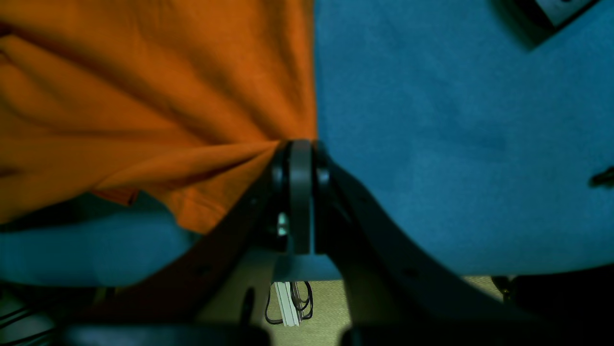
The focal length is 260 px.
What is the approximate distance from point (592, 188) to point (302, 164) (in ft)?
0.458

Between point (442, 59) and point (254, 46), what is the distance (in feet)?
0.326

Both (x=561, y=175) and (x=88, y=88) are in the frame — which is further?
(x=88, y=88)

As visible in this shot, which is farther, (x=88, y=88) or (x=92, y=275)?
(x=92, y=275)

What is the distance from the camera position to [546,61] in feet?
0.406

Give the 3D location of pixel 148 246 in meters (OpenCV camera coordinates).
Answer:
(-0.116, 0.054, 0.192)

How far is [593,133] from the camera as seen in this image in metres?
0.121

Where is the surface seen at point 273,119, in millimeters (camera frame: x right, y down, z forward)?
(-18, -29, 143)

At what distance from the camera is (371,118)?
14.6 centimetres

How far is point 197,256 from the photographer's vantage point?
0.203 feet

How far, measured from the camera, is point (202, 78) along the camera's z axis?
15.3cm

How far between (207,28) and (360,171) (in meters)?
0.117

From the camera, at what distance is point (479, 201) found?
13.5cm

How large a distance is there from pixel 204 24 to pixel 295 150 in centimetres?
10.2

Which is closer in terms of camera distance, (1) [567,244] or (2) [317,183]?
(2) [317,183]

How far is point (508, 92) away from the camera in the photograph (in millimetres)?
129

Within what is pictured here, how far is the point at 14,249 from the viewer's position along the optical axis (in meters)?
0.226

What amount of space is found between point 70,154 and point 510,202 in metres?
0.256

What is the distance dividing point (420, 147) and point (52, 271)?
0.302 metres

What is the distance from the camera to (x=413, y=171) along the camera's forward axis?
0.467 feet

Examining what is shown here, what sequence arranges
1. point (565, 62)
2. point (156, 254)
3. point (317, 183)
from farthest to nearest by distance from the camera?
1. point (156, 254)
2. point (565, 62)
3. point (317, 183)

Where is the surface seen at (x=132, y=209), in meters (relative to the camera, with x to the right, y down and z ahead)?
(-0.129, 0.026, 0.193)

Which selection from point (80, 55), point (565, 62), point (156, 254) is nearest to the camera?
point (565, 62)
